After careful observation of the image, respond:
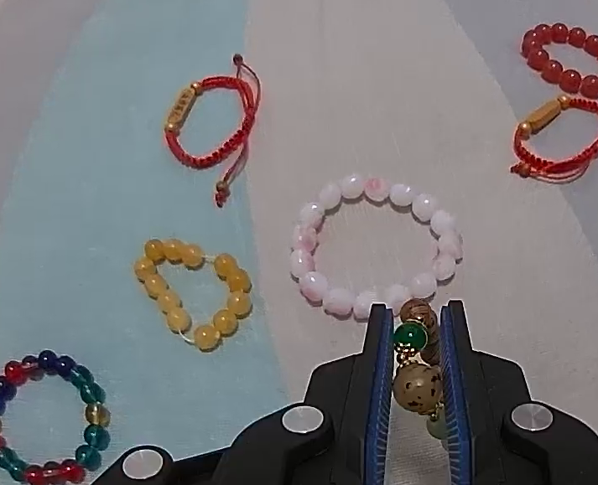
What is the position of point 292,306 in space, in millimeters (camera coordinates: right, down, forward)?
(-3, 27, 214)

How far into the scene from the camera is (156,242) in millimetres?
231

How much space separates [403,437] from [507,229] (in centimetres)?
10.6

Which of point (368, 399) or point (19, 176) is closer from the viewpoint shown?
point (368, 399)

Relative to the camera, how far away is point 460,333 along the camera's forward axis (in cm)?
10.4

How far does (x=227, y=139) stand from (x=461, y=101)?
132 millimetres

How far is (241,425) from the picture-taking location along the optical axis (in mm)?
190

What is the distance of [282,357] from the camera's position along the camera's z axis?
0.665ft

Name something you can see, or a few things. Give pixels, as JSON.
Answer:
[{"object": "brown wooden bead bracelet", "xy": [416, 388]}, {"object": "pink bead bracelet", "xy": [377, 254]}]

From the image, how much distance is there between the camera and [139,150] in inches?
10.90

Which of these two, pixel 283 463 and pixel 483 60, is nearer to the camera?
pixel 283 463

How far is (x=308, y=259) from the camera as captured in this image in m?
0.216

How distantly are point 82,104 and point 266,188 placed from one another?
0.157 metres

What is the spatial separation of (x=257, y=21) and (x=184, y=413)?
27.3 centimetres

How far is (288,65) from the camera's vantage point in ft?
1.009

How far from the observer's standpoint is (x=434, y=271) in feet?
0.679

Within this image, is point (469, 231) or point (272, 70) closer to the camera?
point (469, 231)

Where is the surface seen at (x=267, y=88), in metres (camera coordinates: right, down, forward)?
(-0.020, -0.090, 0.296)
